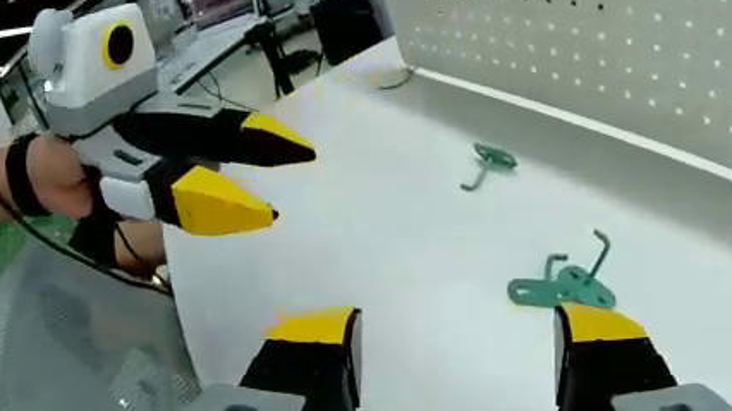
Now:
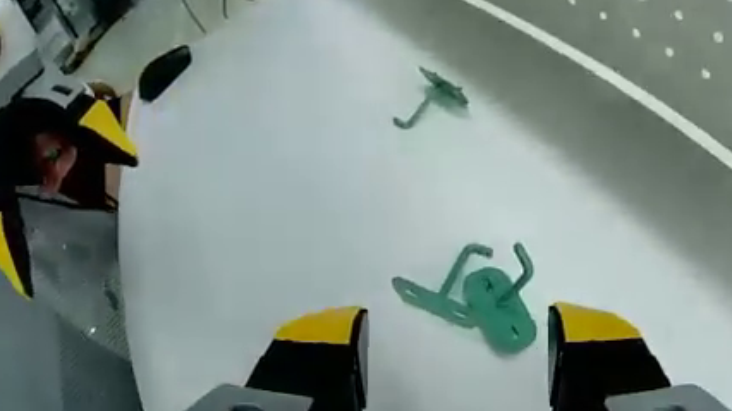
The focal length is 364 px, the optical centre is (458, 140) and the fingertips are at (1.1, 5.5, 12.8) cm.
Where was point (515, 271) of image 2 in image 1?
[592, 259]
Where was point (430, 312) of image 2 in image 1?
[536, 305]
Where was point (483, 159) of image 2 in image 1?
[541, 201]
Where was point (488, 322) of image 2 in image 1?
[583, 296]
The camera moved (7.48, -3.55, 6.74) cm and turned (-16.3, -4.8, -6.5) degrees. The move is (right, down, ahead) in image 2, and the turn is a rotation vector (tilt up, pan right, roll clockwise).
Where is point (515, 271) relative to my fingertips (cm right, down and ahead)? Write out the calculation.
Match in image 1: (592, 259)
Lens distortion: too large to triangulate
Depth by eye: about 17.2 cm
Right of the camera: about 2.9 cm
Down from the camera: about 6.6 cm
Offset = (right, down, depth) - fingertips = (2.9, 6.6, 17.2) - (1.1, 5.5, 12.8) = (1.8, 1.1, 4.4) cm
Is that point where the fingertips would close? no
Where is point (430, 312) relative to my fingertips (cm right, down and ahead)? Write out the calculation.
Match in image 1: (536, 305)
Lens distortion: too large to triangulate
Depth by eye: about 16.4 cm
Right of the camera: about -1.4 cm
Down from the camera: about 8.4 cm
Offset = (right, down, depth) - fingertips = (-1.4, 8.4, 16.4) - (1.1, 5.5, 12.8) = (-2.5, 2.9, 3.6) cm
Is that point where the fingertips would close? no
